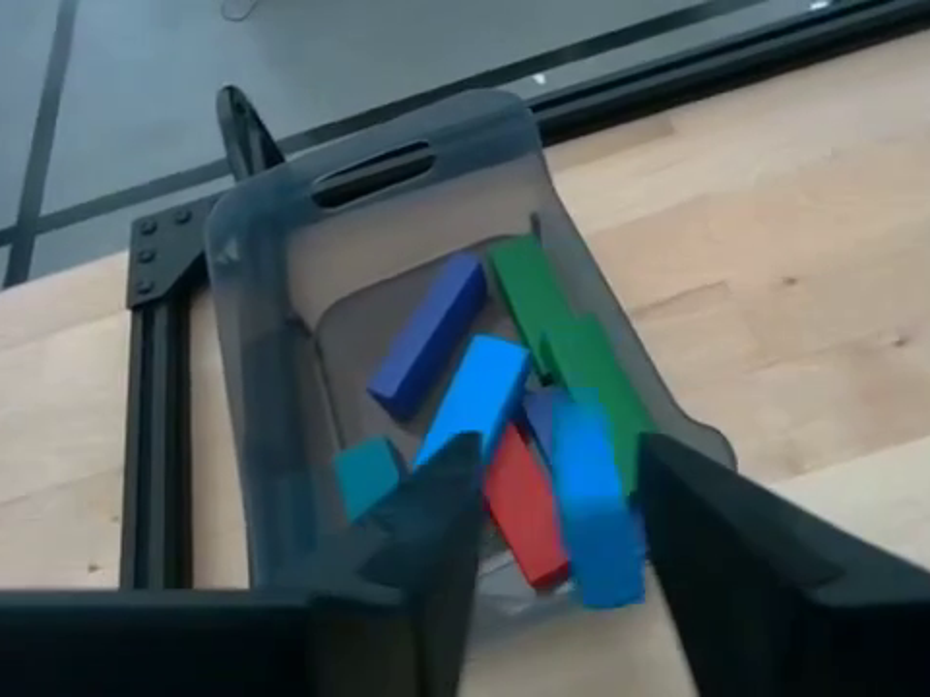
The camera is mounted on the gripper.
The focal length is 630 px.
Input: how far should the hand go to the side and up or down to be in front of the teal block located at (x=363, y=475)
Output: left: 65 mm, down: 79 mm
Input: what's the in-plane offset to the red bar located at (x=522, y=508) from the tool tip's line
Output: left: 1 mm, down: 75 mm
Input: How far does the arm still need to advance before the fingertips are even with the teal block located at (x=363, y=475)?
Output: around 128 mm
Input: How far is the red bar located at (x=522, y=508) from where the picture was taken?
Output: around 229 mm
